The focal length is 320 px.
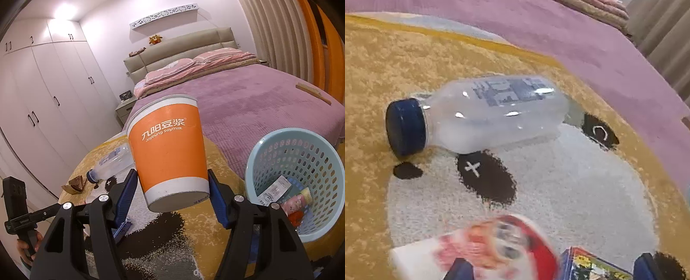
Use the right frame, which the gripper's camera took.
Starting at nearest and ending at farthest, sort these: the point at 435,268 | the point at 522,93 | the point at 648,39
1. the point at 435,268
2. the point at 522,93
3. the point at 648,39

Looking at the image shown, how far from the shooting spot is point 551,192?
0.270 m

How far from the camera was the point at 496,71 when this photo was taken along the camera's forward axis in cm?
35.8

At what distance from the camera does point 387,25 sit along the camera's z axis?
0.326 meters

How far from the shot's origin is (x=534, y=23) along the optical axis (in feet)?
3.945

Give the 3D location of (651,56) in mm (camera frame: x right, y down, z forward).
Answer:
(1064, -713, 2396)

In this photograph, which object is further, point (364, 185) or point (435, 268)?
point (364, 185)

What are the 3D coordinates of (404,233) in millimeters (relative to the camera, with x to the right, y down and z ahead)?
(-72, 56, 185)

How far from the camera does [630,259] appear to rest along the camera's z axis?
0.257 m

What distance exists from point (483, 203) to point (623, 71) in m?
1.230

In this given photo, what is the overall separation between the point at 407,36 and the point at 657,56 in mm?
2432

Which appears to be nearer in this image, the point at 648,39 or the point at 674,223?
the point at 674,223

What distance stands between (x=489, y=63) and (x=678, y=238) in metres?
0.290

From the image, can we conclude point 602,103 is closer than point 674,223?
No

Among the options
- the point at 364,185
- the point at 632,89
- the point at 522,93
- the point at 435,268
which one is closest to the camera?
the point at 435,268

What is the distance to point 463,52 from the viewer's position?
1.168 feet

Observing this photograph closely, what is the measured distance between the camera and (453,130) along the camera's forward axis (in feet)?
0.752

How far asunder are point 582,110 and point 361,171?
0.269 metres

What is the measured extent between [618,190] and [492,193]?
0.473 feet

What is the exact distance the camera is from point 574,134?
34.4 cm

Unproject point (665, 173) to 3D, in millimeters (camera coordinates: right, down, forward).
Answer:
(193, 40, 384)

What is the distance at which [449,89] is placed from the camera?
236 millimetres

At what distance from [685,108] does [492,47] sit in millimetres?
1376
